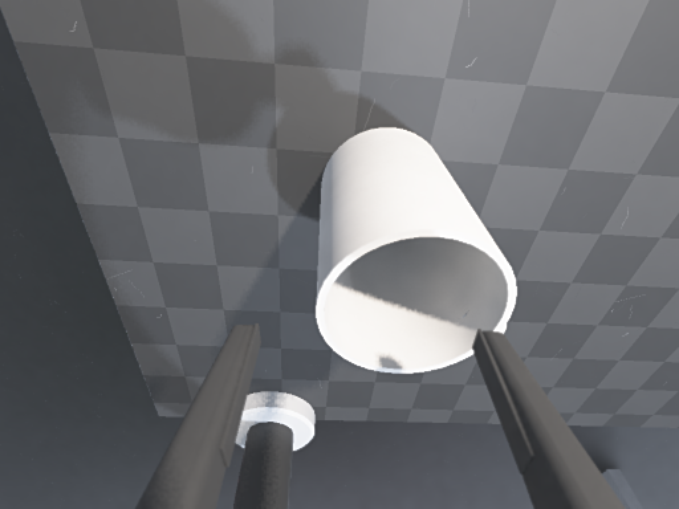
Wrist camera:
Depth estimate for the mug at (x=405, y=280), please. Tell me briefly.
Maybe 215 millimetres.
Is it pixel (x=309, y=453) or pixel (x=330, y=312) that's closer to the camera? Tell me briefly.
Going with pixel (x=330, y=312).
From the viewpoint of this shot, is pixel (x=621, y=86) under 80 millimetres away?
No
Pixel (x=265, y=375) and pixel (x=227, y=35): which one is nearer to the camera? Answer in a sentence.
Pixel (x=227, y=35) is the nearer one.
